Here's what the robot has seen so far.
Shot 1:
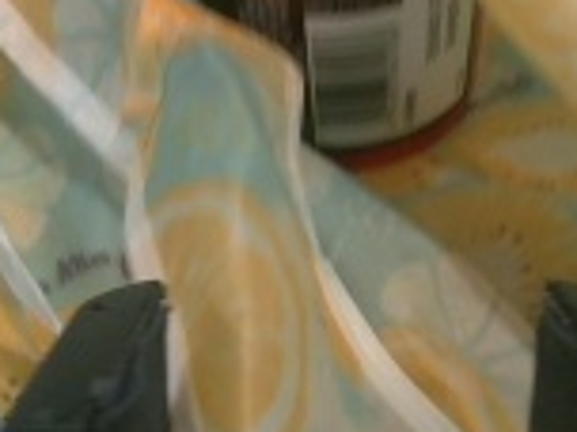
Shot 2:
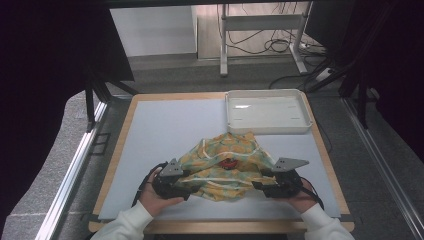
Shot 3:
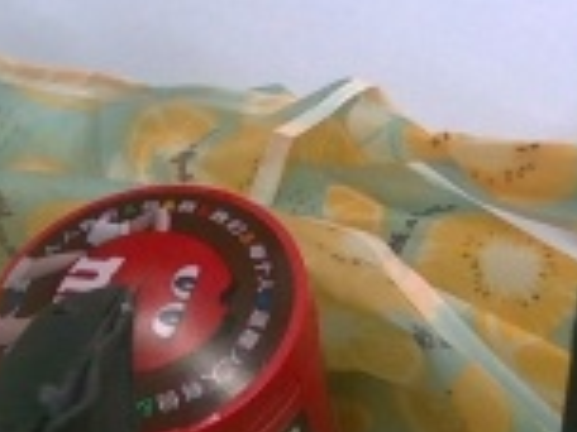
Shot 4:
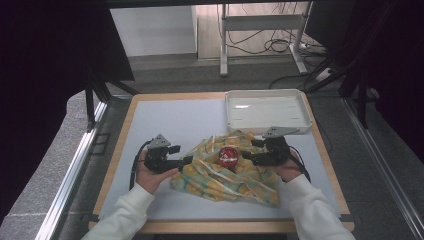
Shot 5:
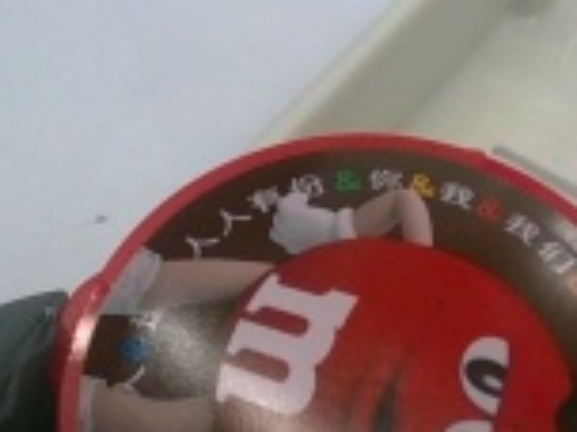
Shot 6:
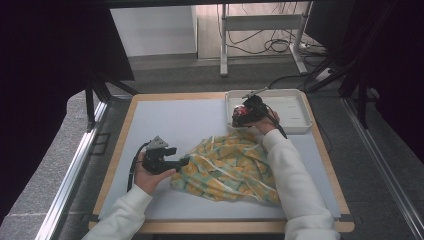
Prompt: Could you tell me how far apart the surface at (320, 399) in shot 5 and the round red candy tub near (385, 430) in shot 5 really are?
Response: 0.7 cm.

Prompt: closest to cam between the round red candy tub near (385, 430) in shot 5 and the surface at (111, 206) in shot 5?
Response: The round red candy tub near (385, 430) in shot 5.

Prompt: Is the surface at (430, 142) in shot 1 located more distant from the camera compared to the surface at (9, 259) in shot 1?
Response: Yes.

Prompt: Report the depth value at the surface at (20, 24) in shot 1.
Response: 17.0 cm.

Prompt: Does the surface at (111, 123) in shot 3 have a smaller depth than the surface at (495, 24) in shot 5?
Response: No.

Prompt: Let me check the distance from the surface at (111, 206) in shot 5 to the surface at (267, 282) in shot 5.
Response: 11.5 cm.

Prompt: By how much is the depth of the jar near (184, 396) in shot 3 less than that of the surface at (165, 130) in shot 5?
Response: 6.7 cm.

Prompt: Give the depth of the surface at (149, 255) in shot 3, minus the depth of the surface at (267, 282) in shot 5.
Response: 7.6 cm.

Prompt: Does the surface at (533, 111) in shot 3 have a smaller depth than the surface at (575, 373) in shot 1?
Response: No.

